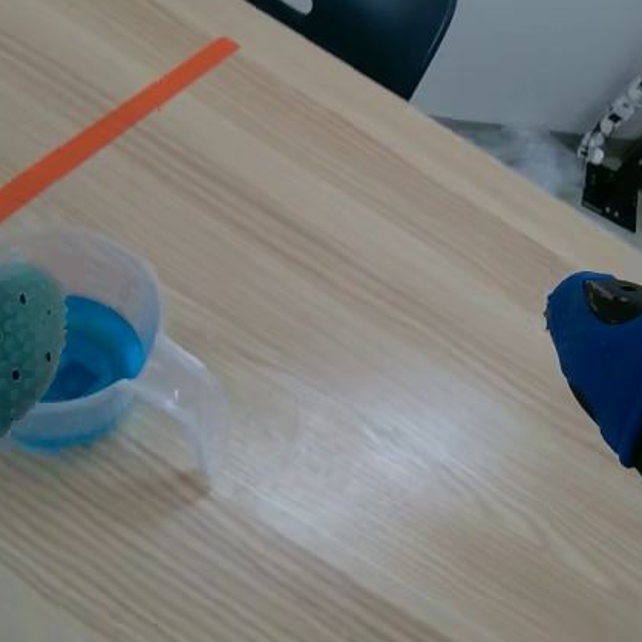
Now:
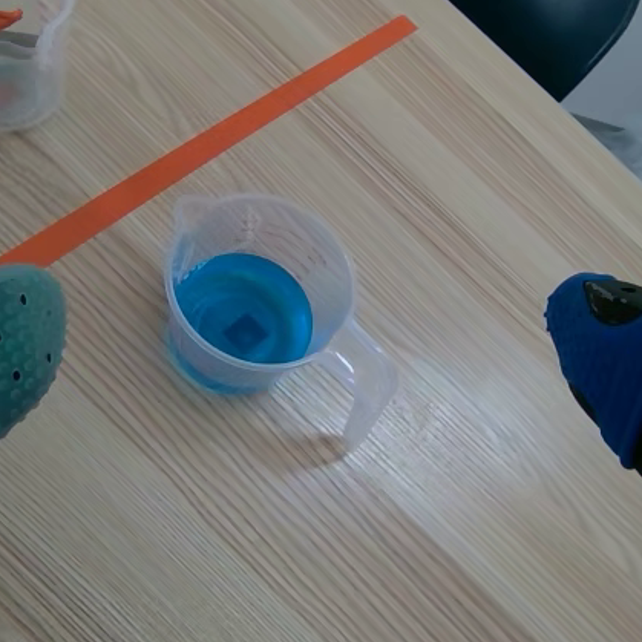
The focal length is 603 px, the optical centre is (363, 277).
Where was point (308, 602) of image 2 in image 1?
out of view
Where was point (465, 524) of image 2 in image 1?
[355, 535]
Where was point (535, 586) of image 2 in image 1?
[442, 583]
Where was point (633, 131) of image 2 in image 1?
[513, 125]
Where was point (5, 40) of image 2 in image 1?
out of view
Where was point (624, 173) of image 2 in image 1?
[474, 153]
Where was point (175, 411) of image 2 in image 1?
[1, 482]
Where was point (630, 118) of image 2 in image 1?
[507, 114]
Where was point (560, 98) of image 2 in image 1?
[407, 97]
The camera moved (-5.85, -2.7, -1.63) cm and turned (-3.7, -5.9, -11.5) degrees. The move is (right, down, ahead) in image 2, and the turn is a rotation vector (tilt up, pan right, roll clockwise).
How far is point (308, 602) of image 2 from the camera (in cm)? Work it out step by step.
Same point in image 1: out of view, so can't triangulate
Depth ≈ 31.5 cm
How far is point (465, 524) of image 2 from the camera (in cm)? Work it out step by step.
Same point in image 1: (355, 535)
Lens distortion: small
Corrected for the turn = (355, 535) rotated by (3.7, 5.9, 11.5) degrees = (370, 490)
Disparity in x = 370 - 465 = -95 px
Pixels from centre = 370 - 363 = 7 px
Depth = (focal length * move right - pixels from centre * move ahead) / disparity = (603 * (-5.85) - 7 * (-1.63)) / (-95) = (-3527.55 - (-11.41)) / (-95) = -3516.14 / (-95) = 37.0 cm
